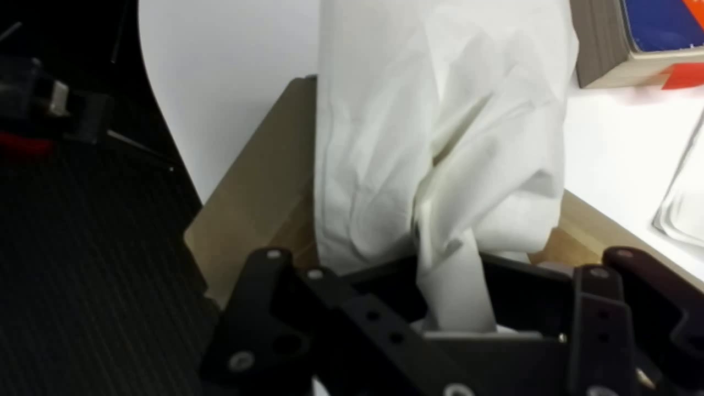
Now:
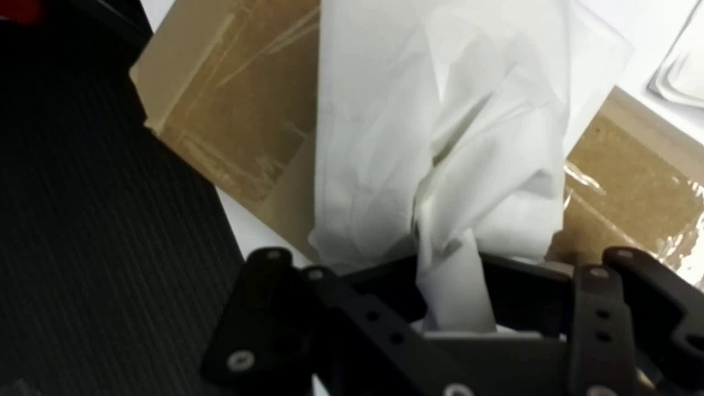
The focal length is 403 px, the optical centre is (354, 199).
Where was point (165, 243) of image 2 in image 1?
[130, 306]
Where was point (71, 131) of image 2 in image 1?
[25, 190]
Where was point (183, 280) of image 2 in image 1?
[151, 345]
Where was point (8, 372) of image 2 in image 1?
out of view
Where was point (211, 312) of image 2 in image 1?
[182, 378]
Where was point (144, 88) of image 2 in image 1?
[201, 259]
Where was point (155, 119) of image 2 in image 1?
[217, 296]
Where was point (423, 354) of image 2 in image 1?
on the gripper
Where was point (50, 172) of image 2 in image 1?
out of view
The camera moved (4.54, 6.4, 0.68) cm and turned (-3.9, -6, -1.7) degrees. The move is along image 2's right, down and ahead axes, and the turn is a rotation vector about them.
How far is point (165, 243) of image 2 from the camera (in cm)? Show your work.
Same point in image 1: (130, 306)
Lens distortion: small
With the camera's turn undone = (130, 306) rotated by (3.9, 6, 1.7) degrees = (183, 267)
Parallax in y = 267 - 243 = 24 px
Pixels from centre = 267 - 199 = 68 px
Depth = (focal length * move down - pixels from centre * move ahead) / parallax = (403 * 6.4 - 68 * 0.68) / 24 = (2579.2 - 46.24) / 24 = 2532.96 / 24 = 105.5 cm
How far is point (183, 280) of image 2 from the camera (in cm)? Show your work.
Same point in image 1: (151, 345)
Lens distortion: small
With the camera's turn undone = (151, 345) rotated by (3.9, 6, 1.7) degrees = (201, 304)
Parallax in y = 304 - 280 = 24 px
Pixels from centre = 304 - 199 = 105 px
Depth = (focal length * move down - pixels from centre * move ahead) / parallax = (403 * 6.4 - 105 * 0.68) / 24 = (2579.2 - 71.4) / 24 = 2507.8 / 24 = 104.5 cm
